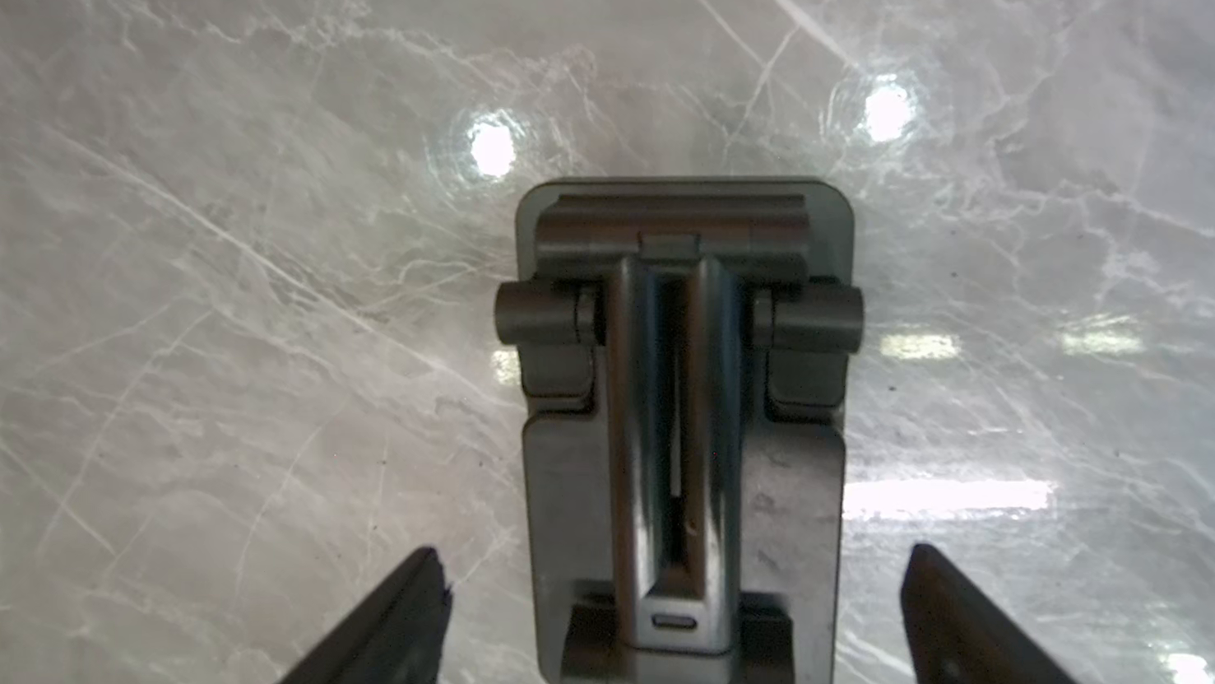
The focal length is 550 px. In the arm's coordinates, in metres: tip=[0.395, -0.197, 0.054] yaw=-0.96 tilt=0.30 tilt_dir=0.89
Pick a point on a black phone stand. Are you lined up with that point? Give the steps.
Black phone stand: pixel (677, 444)
Going straight down, the gripper lands at: (680, 547)
Offset right in the image ~ -0.001 m
Offset up in the image ~ 0.016 m
Image right, in the arm's axes = (cos(yaw), sin(yaw)) = (cos(-0.96), sin(-0.96)) = (0.574, -0.819)
Image up, in the arm's axes = (-sin(yaw), cos(yaw)) = (0.819, 0.574)
Move = offset right * image right + offset up * image up = -0.001 * (0.574, -0.819) + 0.016 * (0.819, 0.574) = (0.013, 0.010) m
Goal = tip + move = (0.395, -0.197) + (0.013, 0.010) = (0.408, -0.187) m
Distance to move = sqrt(0.013**2 + 0.010**2) = 0.016 m
Lined up (within 0.02 m)? 0.016 < 0.02, so yes
